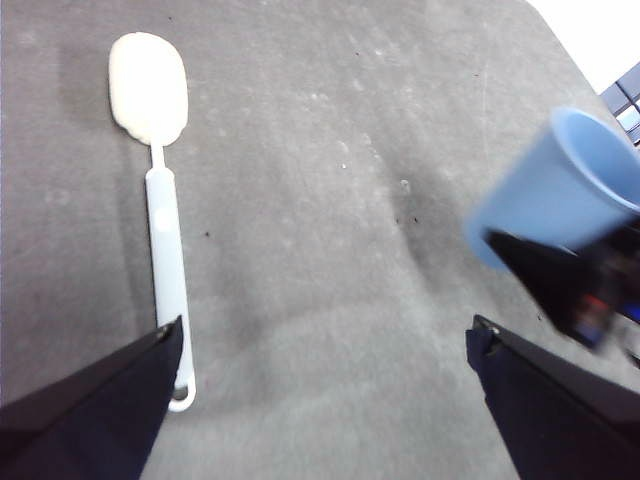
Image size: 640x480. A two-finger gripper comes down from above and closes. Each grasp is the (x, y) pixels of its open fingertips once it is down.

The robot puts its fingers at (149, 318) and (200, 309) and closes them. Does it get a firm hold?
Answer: No

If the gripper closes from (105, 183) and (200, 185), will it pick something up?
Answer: Yes

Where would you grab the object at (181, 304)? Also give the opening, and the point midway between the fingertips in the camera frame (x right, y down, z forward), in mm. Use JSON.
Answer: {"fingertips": [[125, 183], [183, 184]], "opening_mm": 40, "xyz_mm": [-125, -41, 332]}

